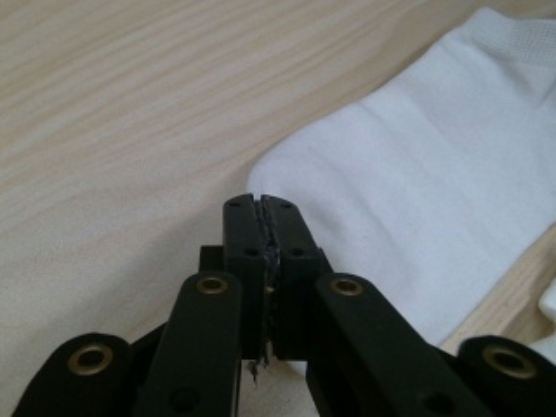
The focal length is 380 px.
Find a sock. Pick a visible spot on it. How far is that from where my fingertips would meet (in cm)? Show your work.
Where the fingertips would meet: at (258, 233), depth ≈ 11.4 cm
Sock: at (431, 178), depth ≈ 14.3 cm
Forward = object depth − fingertip depth = 14.3 − 11.4 = 2.9 cm
Right of the fingertips ≈ 6.9 cm
Down from the fingertips ≈ -1.9 cm
Total distance = √(forward² + right² + down²) = √(2.9² + 6.9² + (-1.9)²) = 7.7 cm
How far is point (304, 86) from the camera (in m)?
0.156
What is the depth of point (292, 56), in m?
0.162
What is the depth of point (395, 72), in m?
0.166
